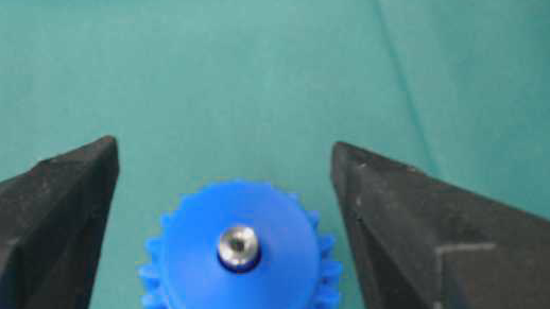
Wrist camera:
Question: How far is the hub from where the picture was taken, in cm? Roughly is fine. Answer in JSON.
Answer: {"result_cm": 20}

Question: Does the width of the hub exceed 3 cm? Answer in JSON.
Answer: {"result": false}

